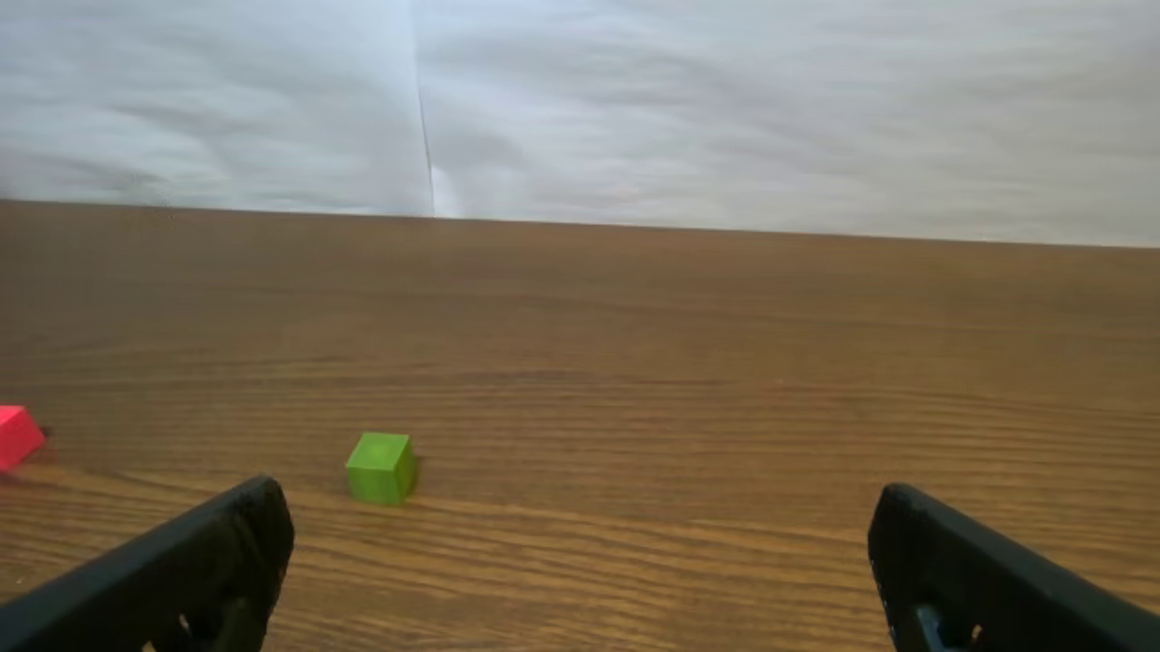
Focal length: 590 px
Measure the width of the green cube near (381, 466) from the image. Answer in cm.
Close to 3.6 centimeters.

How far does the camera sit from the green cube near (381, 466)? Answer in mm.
Roughly 306 millimeters from the viewpoint.

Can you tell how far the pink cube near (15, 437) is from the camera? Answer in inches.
13.3 inches from the camera.

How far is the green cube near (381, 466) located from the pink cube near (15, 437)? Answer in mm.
I'd say 224 millimeters.

